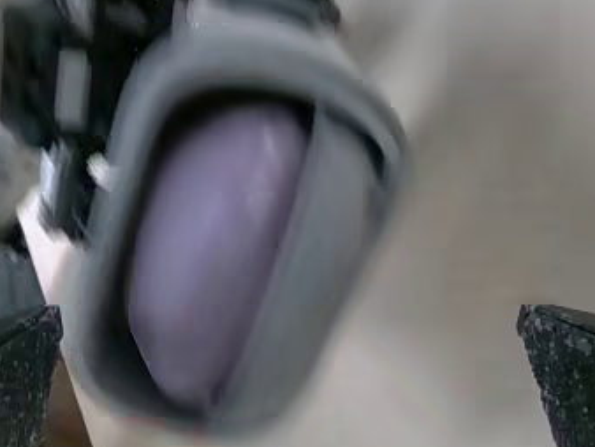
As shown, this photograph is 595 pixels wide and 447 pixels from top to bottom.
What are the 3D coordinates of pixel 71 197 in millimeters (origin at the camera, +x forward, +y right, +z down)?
(187, -63, -7)

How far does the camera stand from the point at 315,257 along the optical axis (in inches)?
3.83

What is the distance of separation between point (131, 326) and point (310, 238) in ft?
0.099

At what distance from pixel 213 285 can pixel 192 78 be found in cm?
3.0

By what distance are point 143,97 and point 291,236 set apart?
0.030m

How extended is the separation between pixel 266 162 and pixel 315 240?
0.042 ft

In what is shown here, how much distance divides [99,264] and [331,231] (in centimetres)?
3.5

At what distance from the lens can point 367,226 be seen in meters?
0.105

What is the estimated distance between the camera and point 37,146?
0.613 ft

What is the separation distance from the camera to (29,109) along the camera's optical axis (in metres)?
0.185

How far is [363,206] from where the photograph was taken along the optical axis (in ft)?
0.336

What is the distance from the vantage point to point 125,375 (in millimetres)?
104

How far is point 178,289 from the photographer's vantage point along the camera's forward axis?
9.5 centimetres

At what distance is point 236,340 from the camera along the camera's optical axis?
0.097 meters

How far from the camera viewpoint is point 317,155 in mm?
97

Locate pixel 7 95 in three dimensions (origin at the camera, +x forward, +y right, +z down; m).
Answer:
(0.186, -0.081, -0.036)

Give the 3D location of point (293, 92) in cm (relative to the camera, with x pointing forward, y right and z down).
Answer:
(10.0, -0.1, -1.8)
